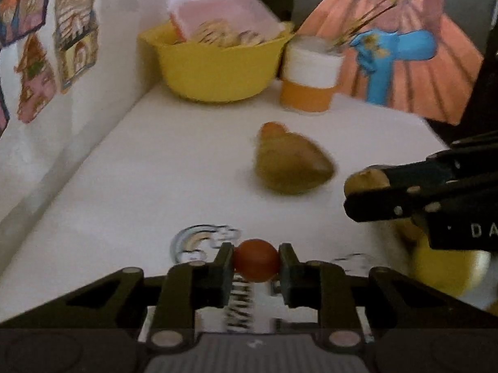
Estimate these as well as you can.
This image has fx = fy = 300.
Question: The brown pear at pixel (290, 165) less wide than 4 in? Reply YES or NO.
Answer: YES

